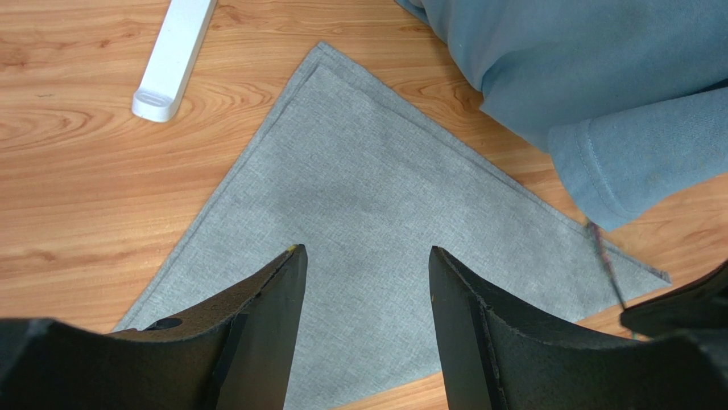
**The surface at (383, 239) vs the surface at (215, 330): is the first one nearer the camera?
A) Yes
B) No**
B) No

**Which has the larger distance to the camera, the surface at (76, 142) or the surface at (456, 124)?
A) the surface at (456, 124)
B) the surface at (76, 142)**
A) the surface at (456, 124)

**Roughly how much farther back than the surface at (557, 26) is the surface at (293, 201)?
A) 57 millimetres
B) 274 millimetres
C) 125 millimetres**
C) 125 millimetres

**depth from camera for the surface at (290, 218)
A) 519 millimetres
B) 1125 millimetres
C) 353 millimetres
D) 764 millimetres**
C) 353 millimetres

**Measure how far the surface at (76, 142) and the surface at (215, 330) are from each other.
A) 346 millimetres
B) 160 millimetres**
A) 346 millimetres

